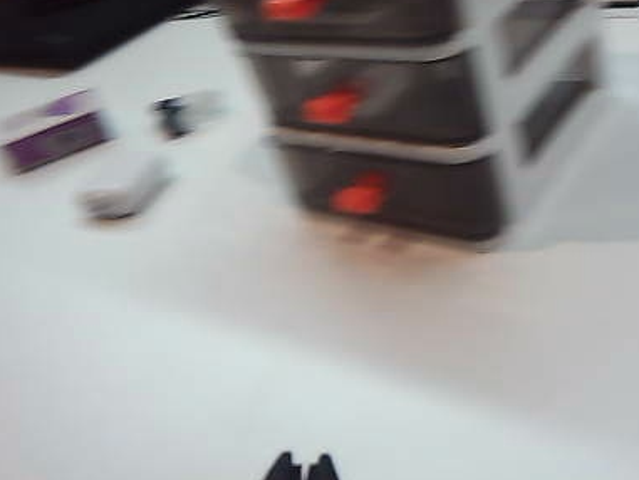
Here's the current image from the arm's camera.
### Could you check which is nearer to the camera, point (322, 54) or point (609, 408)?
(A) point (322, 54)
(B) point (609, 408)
B

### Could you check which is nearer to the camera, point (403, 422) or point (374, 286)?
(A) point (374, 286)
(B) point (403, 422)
B

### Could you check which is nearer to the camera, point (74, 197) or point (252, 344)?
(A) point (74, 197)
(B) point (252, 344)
B

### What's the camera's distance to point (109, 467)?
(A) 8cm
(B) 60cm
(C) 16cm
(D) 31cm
D

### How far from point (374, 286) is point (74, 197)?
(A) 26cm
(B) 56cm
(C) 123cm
A

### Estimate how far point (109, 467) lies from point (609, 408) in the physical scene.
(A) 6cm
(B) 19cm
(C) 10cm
B

